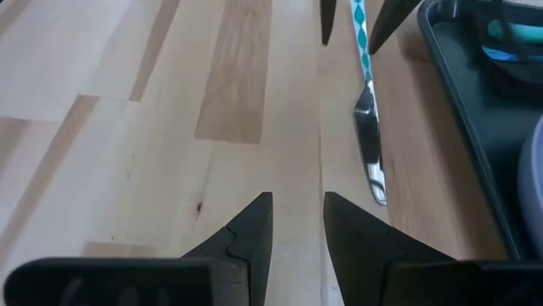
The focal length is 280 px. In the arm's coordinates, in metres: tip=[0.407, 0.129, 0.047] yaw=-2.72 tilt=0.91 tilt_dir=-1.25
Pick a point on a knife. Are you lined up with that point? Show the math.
Knife: pixel (366, 110)
Going straight down, the gripper lands at: (277, 240)
Gap right in the image ≈ 0.073 m
Gap up in the image ≈ 0.104 m
Image right, in the arm's axes = (cos(yaw), sin(yaw)) = (cos(-2.72), sin(-2.72)) = (-0.912, -0.409)
Image up, in the arm's axes = (-sin(yaw), cos(yaw)) = (0.409, -0.912)
Move = gap right · image right + gap up · image up = 0.073 · (-0.912, -0.409) + 0.104 · (0.409, -0.912) = (-0.024, -0.125) m
Target = tip + move = (0.407, 0.129) + (-0.024, -0.125) = (0.383, 0.004) m
Length of the move = √((-0.024)² + (-0.125)²) = 0.127 m
Lined up (within 0.02 m)? 0.127 ≥ 0.02, so no
